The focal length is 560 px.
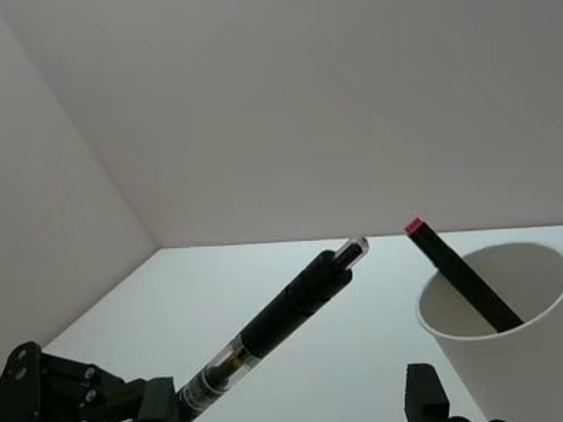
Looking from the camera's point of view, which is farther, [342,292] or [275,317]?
[342,292]

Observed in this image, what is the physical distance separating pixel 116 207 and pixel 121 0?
1.261ft

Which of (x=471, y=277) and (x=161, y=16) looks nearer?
(x=471, y=277)

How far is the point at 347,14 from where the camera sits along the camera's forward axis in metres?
0.526

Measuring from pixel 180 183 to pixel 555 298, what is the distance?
2.073 feet

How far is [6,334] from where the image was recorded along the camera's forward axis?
85.2cm

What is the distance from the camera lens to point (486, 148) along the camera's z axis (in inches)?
20.72

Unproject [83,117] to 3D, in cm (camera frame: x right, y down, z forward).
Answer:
(-32.9, -15.5, 93.0)

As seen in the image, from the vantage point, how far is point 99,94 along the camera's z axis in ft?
2.816

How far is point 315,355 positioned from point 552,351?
0.878ft

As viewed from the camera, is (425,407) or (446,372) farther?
(446,372)

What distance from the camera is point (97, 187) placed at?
3.097ft

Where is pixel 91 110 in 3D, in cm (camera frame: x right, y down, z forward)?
(-30.4, -16.1, 89.8)

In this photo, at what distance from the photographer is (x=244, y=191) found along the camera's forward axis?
0.785 metres

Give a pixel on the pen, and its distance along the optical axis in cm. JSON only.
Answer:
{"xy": [270, 321], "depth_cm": 17.3}

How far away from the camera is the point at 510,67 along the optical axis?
0.466 m

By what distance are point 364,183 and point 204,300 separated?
261mm

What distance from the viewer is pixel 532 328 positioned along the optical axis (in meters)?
0.283
